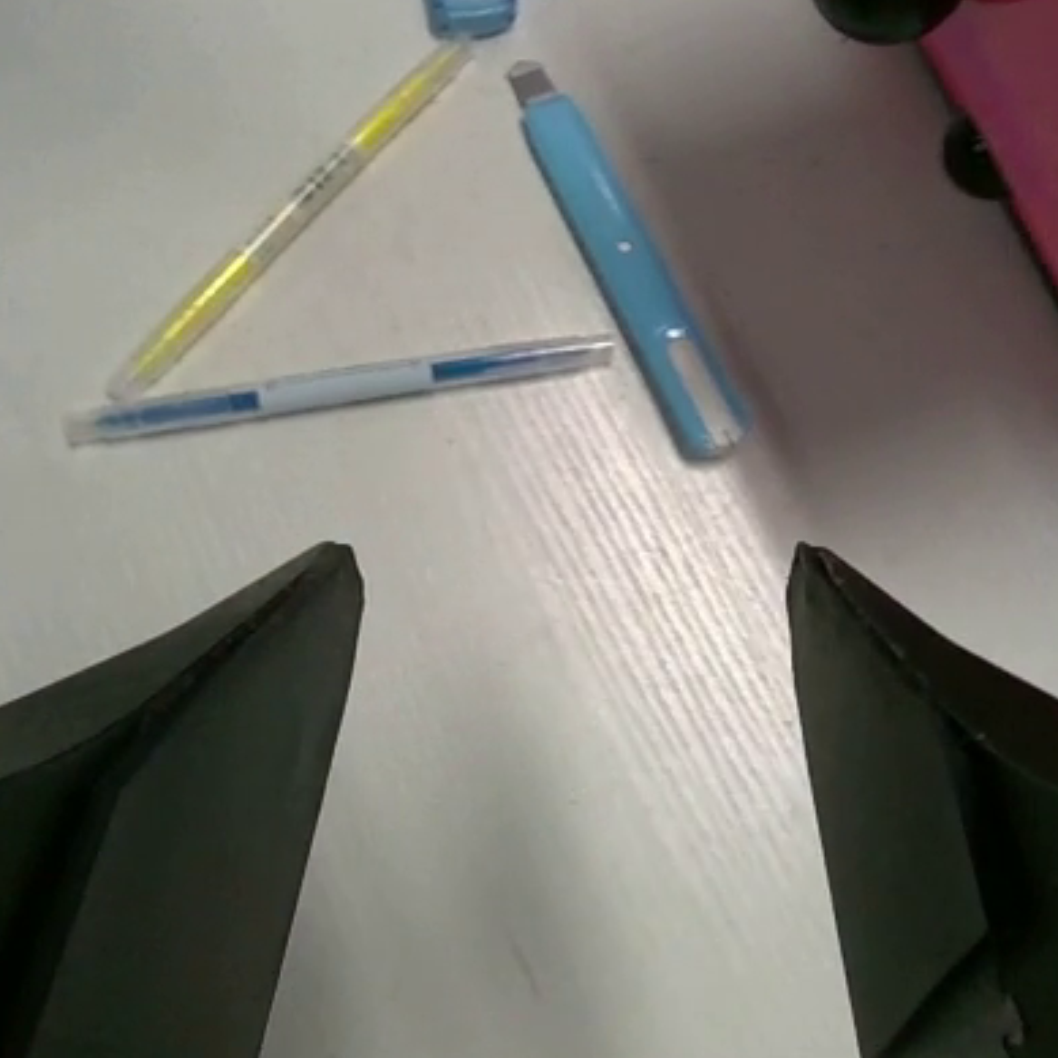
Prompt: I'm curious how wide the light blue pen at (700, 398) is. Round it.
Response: 0.02 meters

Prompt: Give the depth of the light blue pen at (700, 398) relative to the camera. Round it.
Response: 0.30 meters

